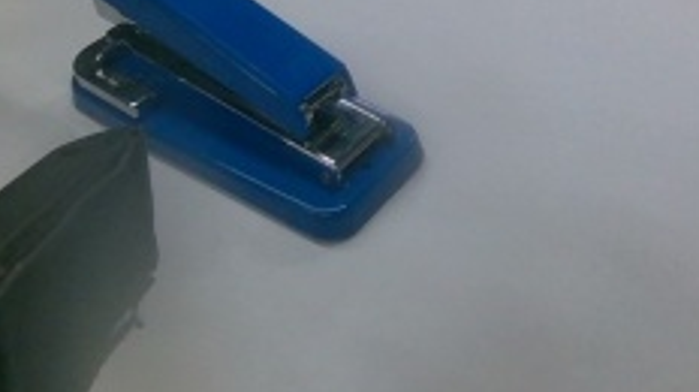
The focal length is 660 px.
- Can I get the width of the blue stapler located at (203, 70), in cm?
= 6.0
